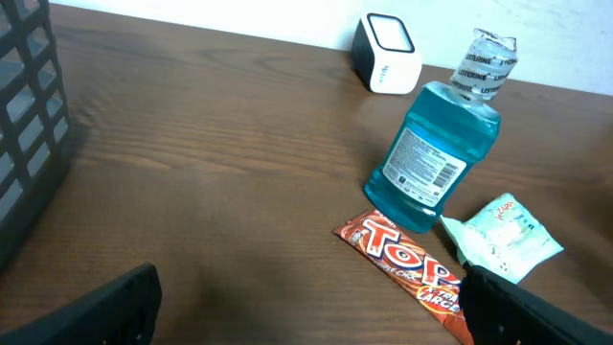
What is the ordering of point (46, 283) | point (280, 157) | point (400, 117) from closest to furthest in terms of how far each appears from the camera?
point (46, 283), point (280, 157), point (400, 117)

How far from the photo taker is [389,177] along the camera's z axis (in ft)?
0.97

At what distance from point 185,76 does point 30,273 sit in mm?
289

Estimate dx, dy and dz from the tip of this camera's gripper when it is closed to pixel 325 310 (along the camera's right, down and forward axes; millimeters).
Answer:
(13, 69, 137)

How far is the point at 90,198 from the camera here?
0.833 ft

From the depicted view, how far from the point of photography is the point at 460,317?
0.779 feet

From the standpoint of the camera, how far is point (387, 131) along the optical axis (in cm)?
42.8

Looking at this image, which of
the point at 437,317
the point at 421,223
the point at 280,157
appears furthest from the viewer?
the point at 280,157

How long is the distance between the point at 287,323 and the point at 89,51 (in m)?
0.43

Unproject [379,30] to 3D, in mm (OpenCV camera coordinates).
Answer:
(113, -227, 490)

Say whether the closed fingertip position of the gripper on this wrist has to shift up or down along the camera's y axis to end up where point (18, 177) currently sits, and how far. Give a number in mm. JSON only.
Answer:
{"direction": "up", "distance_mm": 31}

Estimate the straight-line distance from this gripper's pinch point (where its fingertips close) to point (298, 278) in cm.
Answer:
15.9

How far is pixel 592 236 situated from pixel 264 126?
0.41m

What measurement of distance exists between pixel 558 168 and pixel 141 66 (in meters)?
0.62

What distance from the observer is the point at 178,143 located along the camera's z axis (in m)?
0.32

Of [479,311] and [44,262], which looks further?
[44,262]

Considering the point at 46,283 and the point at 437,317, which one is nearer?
the point at 46,283

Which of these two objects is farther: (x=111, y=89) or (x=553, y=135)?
(x=553, y=135)

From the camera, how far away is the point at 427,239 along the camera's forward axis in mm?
305

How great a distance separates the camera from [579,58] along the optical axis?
2.276 ft

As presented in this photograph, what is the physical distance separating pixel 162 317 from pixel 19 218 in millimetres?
117

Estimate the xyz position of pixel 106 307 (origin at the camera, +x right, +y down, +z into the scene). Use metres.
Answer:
(-0.049, 0.032, 0.074)

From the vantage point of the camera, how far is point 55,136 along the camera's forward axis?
22.6 centimetres

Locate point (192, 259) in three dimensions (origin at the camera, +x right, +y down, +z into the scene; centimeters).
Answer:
(-8.9, 6.6, 23.7)

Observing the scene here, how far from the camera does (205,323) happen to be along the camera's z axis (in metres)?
0.21

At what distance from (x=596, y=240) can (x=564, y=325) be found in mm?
420

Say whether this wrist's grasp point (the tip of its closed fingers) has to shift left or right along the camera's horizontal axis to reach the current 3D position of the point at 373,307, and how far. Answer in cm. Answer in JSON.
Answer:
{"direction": "right", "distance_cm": 5.1}
